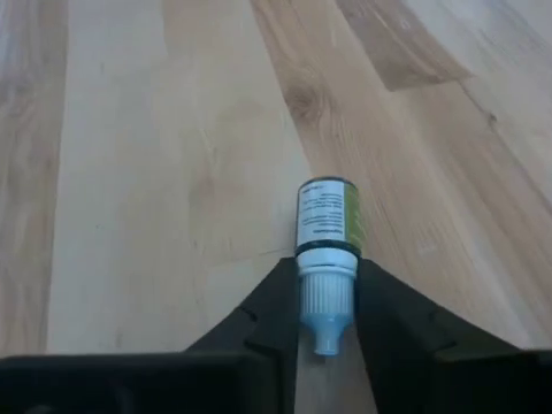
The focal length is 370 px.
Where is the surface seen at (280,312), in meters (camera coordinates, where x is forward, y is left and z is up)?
(0.072, -0.001, -0.020)

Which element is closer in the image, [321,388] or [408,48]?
[321,388]

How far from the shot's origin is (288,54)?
164mm

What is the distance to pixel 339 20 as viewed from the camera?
0.581ft

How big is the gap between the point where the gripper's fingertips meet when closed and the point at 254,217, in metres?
0.029

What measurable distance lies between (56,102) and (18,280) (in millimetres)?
74

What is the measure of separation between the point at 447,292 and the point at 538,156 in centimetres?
6.9

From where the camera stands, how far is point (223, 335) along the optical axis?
6.4 centimetres

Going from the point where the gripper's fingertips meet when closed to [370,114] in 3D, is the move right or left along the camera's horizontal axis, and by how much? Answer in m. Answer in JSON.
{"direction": "right", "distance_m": 0.022}

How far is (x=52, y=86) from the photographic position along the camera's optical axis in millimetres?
154

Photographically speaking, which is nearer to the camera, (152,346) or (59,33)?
(152,346)

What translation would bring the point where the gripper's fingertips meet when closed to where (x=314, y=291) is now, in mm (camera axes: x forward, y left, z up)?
(-14, 5, -2)

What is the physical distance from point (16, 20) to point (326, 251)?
0.185 metres

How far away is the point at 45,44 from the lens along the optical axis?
6.65 inches

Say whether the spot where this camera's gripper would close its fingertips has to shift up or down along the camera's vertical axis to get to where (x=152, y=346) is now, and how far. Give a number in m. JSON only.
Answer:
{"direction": "down", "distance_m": 0.018}

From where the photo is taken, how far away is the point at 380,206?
0.123 m

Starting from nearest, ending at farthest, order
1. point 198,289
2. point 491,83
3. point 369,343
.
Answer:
point 369,343 → point 198,289 → point 491,83

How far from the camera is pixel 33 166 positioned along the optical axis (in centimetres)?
13.3

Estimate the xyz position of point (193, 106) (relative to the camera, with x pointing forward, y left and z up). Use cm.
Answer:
(14.8, 3.2, 3.9)

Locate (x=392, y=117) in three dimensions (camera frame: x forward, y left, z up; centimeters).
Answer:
(14.4, -4.5, 3.5)

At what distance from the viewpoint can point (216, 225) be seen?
0.393 ft

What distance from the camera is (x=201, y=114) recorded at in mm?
146

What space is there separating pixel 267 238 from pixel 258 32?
105 millimetres

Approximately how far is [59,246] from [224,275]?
5.2 cm

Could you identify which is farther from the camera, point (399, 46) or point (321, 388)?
point (399, 46)

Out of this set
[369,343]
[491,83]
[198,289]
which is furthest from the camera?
[491,83]

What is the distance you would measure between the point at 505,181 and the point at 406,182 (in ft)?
0.116
